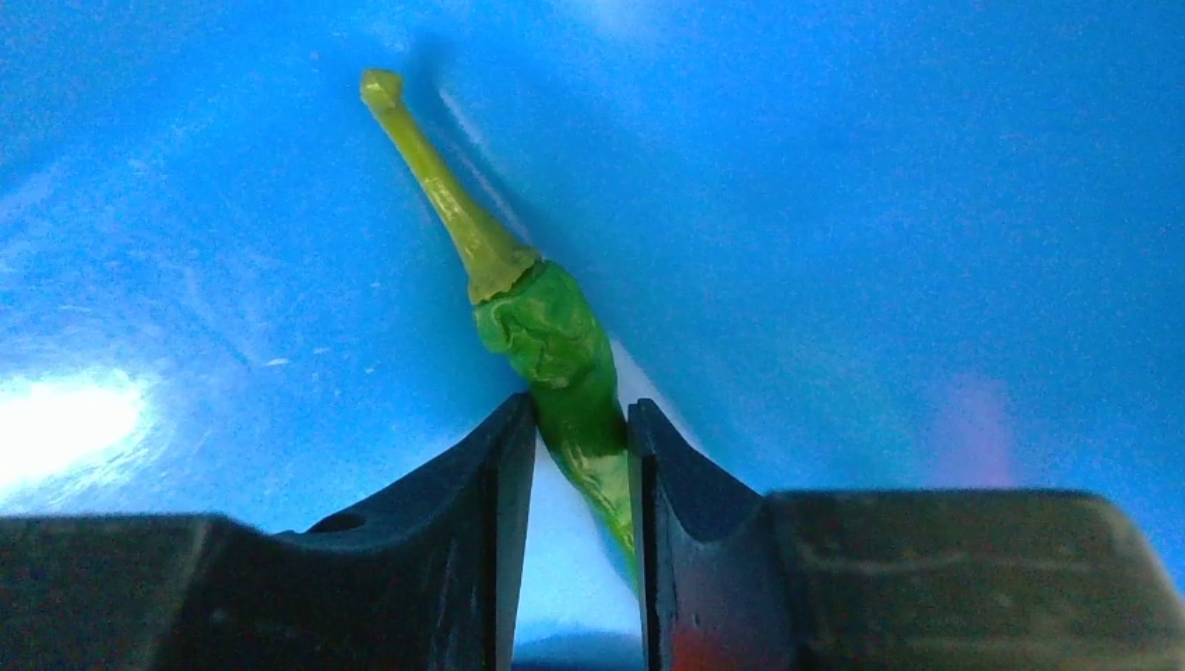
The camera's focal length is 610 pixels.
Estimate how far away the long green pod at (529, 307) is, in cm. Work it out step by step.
Physical span ≈ 2.4 cm
Edges: (481, 337), (575, 281)
Apparent span = sqrt((575 - 481)^2 + (337 - 281)^2) = 109 px
Distance from the camera = focal length * physical span / apparent span = 610 * 2.4 / 109 = 13.4 cm
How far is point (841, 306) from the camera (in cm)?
16.6
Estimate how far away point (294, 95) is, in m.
0.11
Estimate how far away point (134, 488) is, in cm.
12.2
